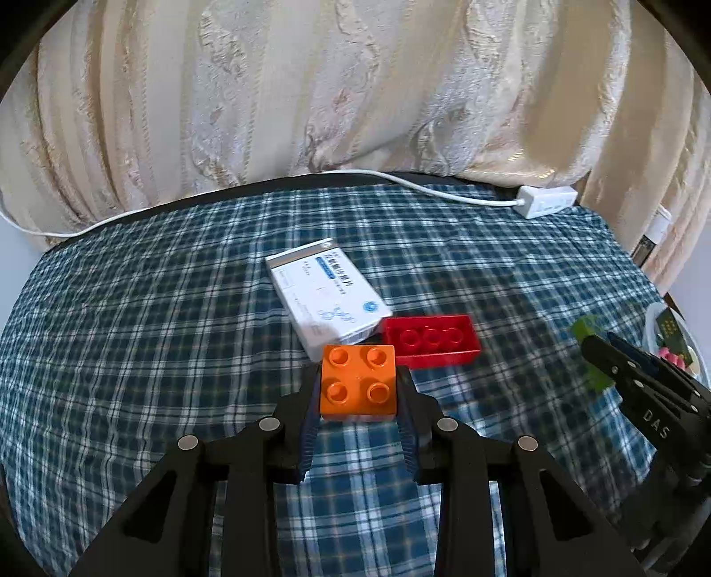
Input: The surface at (x=281, y=374) or the surface at (x=286, y=438): which one is farther away from the camera?
Output: the surface at (x=281, y=374)
Input: Say which is nearer to the lens: the surface at (x=413, y=520) or the surface at (x=499, y=444).
Output: the surface at (x=499, y=444)
Input: I'd like to know how much farther the surface at (x=447, y=102) is than the surface at (x=150, y=430) from where the camera is.
Output: 4.4in
Input: Compute the depth of the surface at (x=406, y=480) in camera coordinates.
Output: 5.3in
Input: What distance separates the surface at (x=447, y=102) from the surface at (x=499, y=444)?
Output: 13.4in
Input: Measure the surface at (x=150, y=430) to the surface at (x=281, y=374), straight line.
Output: 4.4in
